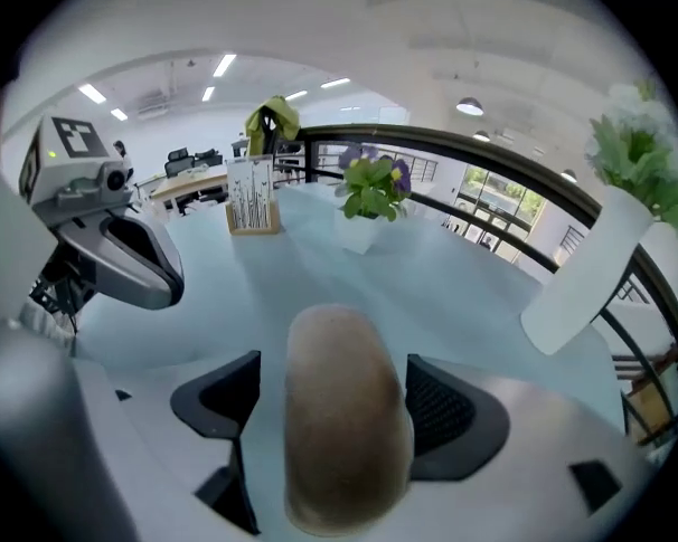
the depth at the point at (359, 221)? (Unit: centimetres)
~24.0 centimetres
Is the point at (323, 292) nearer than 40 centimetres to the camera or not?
yep
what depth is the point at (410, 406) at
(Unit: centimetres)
~6.8 centimetres
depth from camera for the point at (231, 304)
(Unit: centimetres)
~17.9 centimetres
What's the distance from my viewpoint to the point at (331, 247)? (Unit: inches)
~11.3 inches
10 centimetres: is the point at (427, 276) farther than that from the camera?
yep
